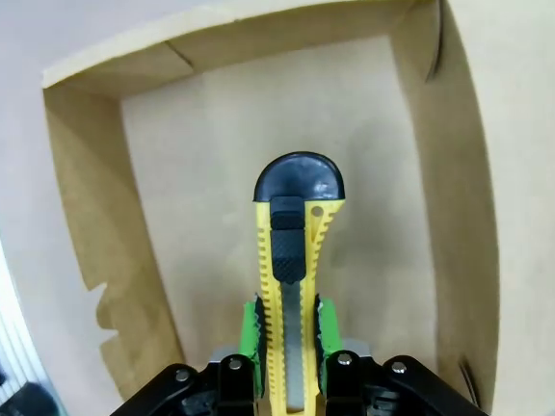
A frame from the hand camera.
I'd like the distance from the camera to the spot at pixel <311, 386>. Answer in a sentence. Measured from the camera, the spot at pixel <311, 386> is 0.151 m away.
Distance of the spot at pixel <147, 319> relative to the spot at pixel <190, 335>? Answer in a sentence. The estimated distance from the spot at pixel <147, 319> to the spot at pixel <190, 335> is 0.046 m.
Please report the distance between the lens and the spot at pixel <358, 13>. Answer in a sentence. From the lens, the spot at pixel <358, 13> is about 0.138 m away.
